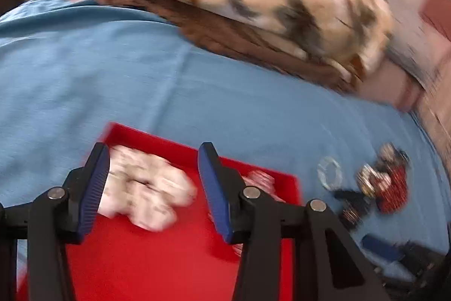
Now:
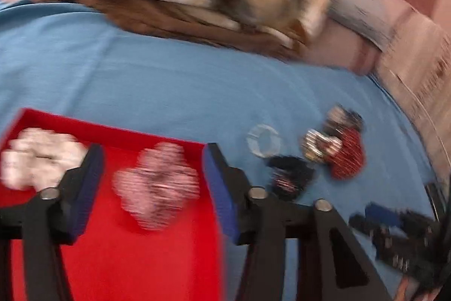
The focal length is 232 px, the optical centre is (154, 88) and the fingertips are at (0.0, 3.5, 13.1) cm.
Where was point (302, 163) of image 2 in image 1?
[359, 197]
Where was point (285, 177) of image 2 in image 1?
[350, 209]
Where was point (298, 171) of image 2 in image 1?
[356, 204]
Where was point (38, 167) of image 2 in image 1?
[135, 193]
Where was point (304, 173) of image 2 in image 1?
[361, 207]
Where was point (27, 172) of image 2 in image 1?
[124, 198]
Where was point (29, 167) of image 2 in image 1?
[125, 192]
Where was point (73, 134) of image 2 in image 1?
[165, 156]
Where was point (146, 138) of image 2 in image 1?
[240, 166]
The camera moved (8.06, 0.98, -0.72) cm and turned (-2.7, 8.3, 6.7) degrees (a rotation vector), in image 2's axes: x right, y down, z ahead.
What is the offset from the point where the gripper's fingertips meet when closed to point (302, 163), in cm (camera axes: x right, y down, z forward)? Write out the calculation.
Match in image 1: (359, 197)
Lens distortion: too large to triangulate
Estimated depth ≈ 25.4 cm
Right of the camera ≈ 20.0 cm
Down from the camera ≈ 10.1 cm
From the fingertips = (right, down, depth) - fingertips = (20.0, 10.1, 25.4) - (0.0, 3.5, 13.1) = (20.0, 6.6, 12.3) cm
Between the fingers? no
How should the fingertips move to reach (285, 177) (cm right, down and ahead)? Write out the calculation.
Match in image 1: (350, 209)
Lens distortion: too large to triangulate
Estimated depth ≈ 23.8 cm
Right of the camera ≈ 16.2 cm
Down from the camera ≈ 10.9 cm
From the fingertips = (right, down, depth) - fingertips = (16.2, 10.9, 23.8) - (0.0, 3.5, 13.1) = (16.2, 7.4, 10.7) cm
Between the fingers? no
